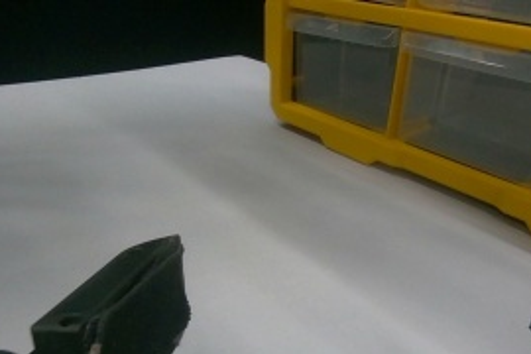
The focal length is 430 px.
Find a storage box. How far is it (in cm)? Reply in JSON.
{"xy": [486, 95], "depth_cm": 28.3}
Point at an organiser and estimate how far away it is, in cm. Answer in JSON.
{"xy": [347, 50], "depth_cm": 34.9}
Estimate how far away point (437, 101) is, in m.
0.310
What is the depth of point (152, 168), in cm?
33.9
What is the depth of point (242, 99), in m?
0.494
